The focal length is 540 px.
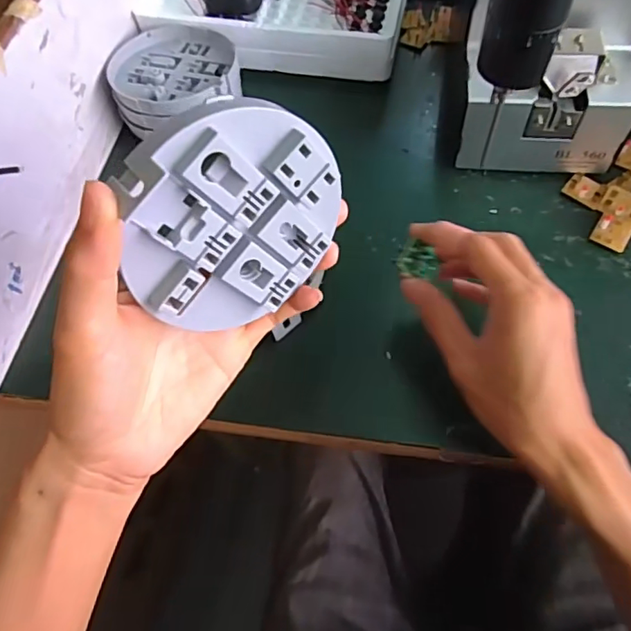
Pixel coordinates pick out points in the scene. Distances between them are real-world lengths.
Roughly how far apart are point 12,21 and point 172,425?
28.6cm

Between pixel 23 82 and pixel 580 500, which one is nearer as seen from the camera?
pixel 580 500

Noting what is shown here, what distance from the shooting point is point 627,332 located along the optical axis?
36.2 cm

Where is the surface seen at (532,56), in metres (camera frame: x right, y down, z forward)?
(0.097, -0.116, 0.225)

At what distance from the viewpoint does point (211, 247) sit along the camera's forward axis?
220 mm

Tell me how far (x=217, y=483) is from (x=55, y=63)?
32.24 inches

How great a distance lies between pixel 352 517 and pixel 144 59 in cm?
47.5

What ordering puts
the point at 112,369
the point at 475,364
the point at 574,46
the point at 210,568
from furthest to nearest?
1. the point at 210,568
2. the point at 574,46
3. the point at 475,364
4. the point at 112,369

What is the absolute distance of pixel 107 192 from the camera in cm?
18.5

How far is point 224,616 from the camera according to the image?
100.9cm

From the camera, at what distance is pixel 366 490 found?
574mm

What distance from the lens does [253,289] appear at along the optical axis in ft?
0.809

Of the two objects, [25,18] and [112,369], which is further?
[25,18]

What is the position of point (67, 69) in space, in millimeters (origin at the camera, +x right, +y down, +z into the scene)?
(-185, -185, 399)

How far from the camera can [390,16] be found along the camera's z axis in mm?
457

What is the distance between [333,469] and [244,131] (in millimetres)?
439

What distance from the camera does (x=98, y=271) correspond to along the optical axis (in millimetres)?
197

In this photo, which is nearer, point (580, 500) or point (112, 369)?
point (112, 369)

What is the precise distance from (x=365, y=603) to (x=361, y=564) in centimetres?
3.3

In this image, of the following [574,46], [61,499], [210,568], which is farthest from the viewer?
[210,568]

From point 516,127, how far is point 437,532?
483 mm

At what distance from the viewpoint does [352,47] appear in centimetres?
45.1

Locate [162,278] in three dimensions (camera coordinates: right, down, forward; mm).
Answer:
(-63, -16, 224)
